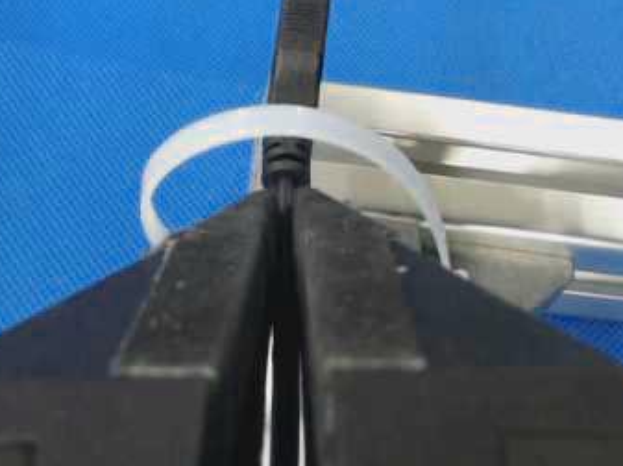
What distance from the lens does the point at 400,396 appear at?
0.294ft

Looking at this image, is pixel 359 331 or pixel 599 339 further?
pixel 599 339

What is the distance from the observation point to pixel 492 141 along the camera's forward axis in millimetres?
222

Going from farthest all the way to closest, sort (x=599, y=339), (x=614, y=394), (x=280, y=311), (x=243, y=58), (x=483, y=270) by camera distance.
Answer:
(x=243, y=58) → (x=599, y=339) → (x=483, y=270) → (x=280, y=311) → (x=614, y=394)

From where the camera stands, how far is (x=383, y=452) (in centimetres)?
8.3

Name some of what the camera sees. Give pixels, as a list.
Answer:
- wire (298,49)

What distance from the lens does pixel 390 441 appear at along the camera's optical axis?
84 millimetres

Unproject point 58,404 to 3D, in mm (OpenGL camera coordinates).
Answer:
(-18, -12, -87)

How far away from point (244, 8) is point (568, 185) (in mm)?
90

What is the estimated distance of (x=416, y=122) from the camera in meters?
0.222

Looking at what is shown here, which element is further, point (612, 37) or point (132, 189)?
point (612, 37)

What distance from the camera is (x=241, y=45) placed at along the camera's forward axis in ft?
0.871

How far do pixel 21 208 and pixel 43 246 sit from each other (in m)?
0.010

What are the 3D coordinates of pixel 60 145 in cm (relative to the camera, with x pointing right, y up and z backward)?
(-5.1, 1.8, -24.5)

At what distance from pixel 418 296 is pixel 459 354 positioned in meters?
0.013

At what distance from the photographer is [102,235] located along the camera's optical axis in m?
0.235

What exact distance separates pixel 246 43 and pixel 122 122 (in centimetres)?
3.5

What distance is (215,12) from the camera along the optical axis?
269 mm
